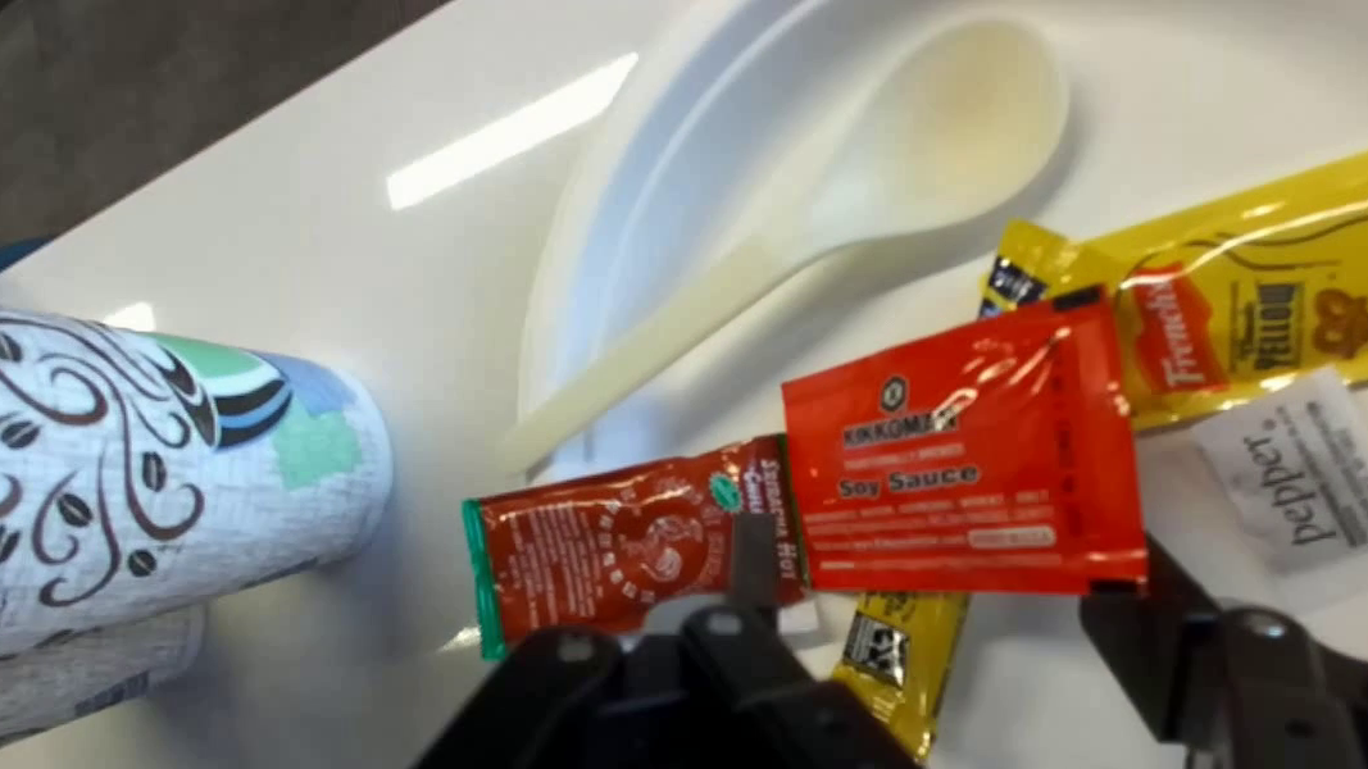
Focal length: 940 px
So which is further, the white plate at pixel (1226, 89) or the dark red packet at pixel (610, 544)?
The dark red packet.
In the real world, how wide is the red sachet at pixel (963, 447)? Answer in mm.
47 mm.
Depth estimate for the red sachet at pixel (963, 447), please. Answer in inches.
6.6 in.
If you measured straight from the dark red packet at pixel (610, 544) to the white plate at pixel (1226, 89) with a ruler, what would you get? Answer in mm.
149 mm.
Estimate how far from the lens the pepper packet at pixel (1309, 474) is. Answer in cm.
16.4 cm.
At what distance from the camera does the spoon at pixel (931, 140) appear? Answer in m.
0.187 m.
